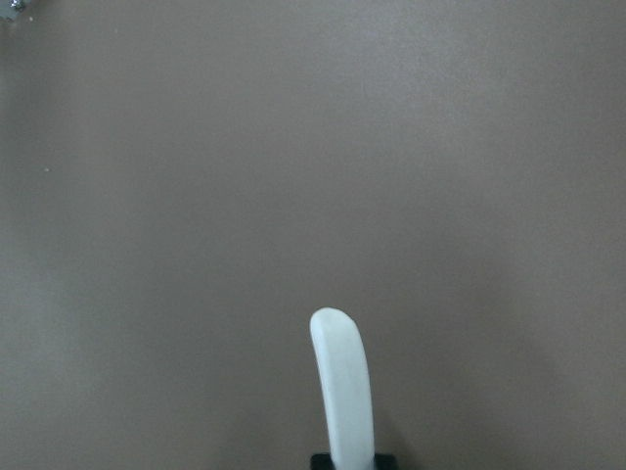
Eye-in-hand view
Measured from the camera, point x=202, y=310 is 27.5 cm away.
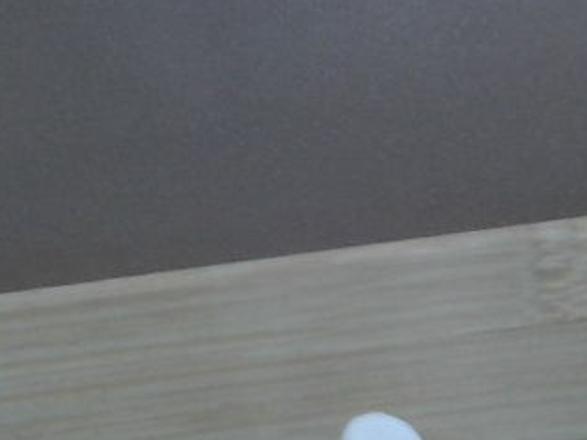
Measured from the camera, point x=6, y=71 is 18.9 cm away.
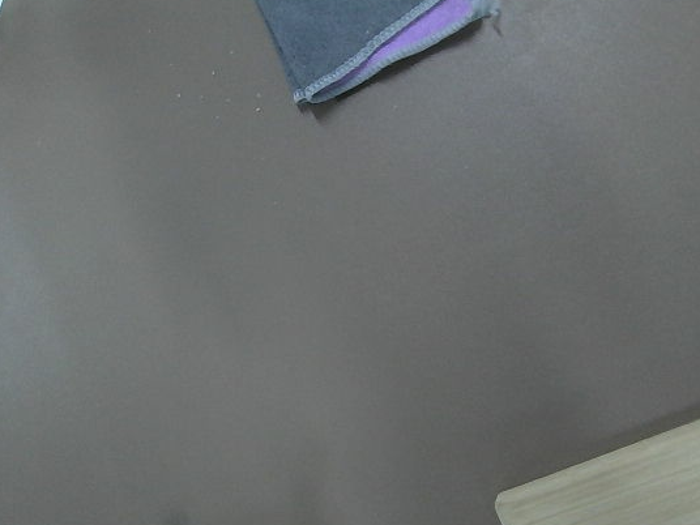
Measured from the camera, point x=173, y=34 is 38.7 cm away.
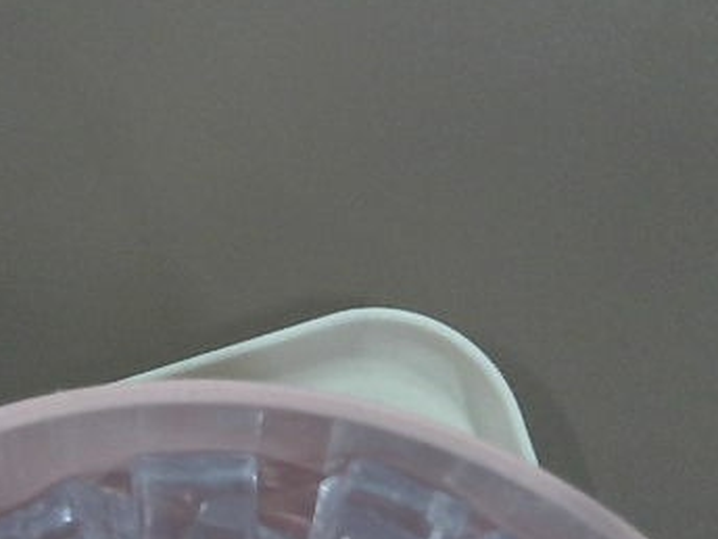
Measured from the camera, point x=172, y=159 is 24.9 cm away.
